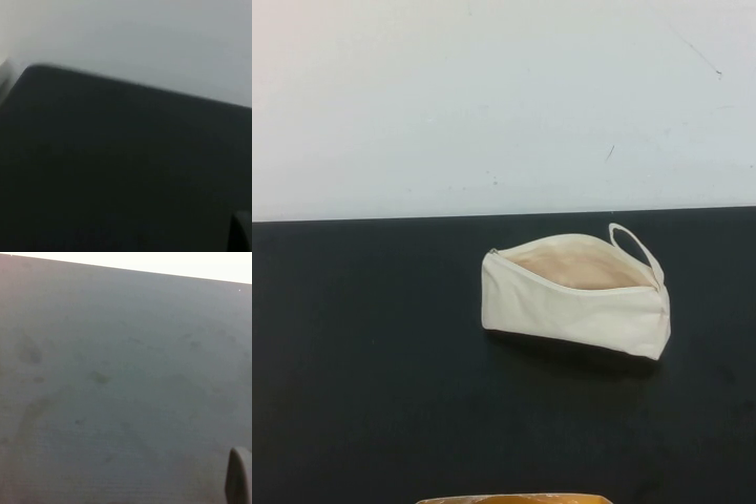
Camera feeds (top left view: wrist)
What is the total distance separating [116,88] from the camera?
0.58 metres

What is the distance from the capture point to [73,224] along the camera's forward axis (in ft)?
1.12

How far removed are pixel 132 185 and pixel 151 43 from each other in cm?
25.1

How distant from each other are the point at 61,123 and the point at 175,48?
0.21 metres

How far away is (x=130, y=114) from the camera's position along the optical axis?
0.53 m

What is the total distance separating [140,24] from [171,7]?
46mm

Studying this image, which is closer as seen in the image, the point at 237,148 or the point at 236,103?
the point at 237,148

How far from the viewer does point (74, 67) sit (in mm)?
611

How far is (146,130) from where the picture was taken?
1.640ft

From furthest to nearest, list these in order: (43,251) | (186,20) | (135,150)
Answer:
(186,20)
(135,150)
(43,251)

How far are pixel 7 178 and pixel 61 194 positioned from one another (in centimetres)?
5.3

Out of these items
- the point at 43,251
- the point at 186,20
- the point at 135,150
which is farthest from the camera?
the point at 186,20

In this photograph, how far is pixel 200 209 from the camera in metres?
0.40

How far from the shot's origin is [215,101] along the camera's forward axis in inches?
24.07

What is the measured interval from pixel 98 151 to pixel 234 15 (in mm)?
267

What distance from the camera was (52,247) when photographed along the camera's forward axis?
31.6 centimetres

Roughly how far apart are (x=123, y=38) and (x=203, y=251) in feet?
1.10

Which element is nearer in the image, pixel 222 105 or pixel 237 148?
pixel 237 148

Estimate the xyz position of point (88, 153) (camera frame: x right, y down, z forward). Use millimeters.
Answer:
(-40, 30, 432)

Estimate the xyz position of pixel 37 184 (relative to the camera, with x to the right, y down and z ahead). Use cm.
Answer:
(-8.3, 5.5, 37.4)

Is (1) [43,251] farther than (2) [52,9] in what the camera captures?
No

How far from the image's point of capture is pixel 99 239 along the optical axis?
0.33 m

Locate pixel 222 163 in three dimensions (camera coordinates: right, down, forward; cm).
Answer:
(11.1, 4.3, 47.3)
